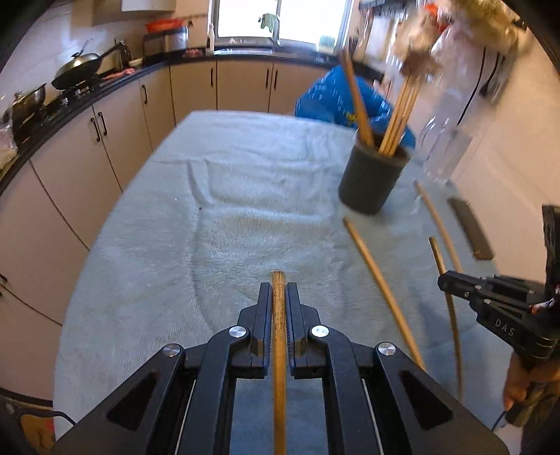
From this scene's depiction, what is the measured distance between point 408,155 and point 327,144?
0.204 m

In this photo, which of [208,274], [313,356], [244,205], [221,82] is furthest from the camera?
[221,82]

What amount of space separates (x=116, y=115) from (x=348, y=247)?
46.05 inches

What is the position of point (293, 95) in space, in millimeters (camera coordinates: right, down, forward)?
(97, -898, 1203)

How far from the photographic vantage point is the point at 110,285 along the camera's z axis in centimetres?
17.9

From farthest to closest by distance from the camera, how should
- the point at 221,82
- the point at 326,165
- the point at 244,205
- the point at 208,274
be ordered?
the point at 221,82
the point at 326,165
the point at 244,205
the point at 208,274

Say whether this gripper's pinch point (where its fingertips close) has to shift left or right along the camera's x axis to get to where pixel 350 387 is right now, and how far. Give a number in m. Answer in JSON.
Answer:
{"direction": "right", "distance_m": 0.020}

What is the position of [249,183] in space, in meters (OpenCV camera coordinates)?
(-0.042, -0.070, 0.302)

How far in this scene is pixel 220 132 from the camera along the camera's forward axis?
38.9 cm

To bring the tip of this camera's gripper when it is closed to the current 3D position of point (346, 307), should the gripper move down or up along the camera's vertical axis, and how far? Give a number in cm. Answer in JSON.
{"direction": "down", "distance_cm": 4.3}

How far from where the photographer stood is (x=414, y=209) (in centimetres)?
32.4

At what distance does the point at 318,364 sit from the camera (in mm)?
63

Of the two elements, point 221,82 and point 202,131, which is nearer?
point 202,131

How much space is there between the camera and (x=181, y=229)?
9.42 inches

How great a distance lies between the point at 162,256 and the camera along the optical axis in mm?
214

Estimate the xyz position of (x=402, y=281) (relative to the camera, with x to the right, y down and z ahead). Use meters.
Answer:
(0.154, 0.061, 0.233)

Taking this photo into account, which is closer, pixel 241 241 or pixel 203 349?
pixel 203 349

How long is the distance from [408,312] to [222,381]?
0.236 m

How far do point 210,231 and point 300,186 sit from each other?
14.7cm

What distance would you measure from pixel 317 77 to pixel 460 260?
1.319m

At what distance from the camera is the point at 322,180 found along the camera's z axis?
1.078 ft

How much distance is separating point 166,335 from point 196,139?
346mm

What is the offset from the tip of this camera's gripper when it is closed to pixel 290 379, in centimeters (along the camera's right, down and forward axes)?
(1.0, 9.4, 2.7)

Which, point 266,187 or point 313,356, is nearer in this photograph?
point 313,356

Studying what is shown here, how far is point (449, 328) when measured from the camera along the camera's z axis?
0.194 m

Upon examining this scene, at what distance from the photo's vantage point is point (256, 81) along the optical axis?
1.134 metres

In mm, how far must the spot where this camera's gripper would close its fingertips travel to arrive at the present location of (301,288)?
91
